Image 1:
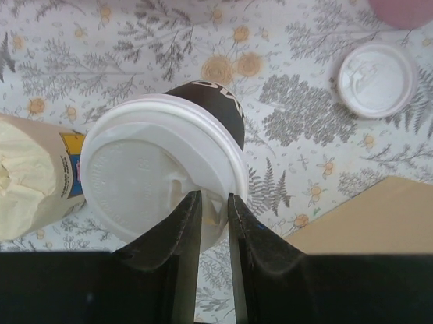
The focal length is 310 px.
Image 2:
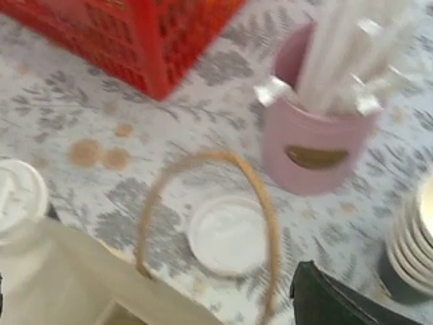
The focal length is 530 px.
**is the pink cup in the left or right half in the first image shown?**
Right

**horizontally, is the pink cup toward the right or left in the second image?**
Right

